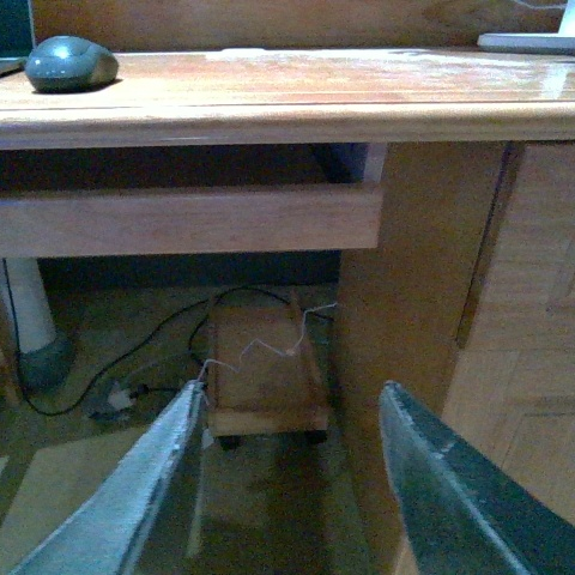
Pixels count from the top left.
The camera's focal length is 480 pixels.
The lateral move that lines the hand up with the mouse at pixel (66, 62) is fifteen centimetres to the left.
In the gripper's forward direction, the gap from the tips to the mouse at pixel (66, 62) measures thirty-three centimetres.
In the tool frame, the up-or-down offset from the tool line to the mouse at pixel (66, 62) is four centimetres up.
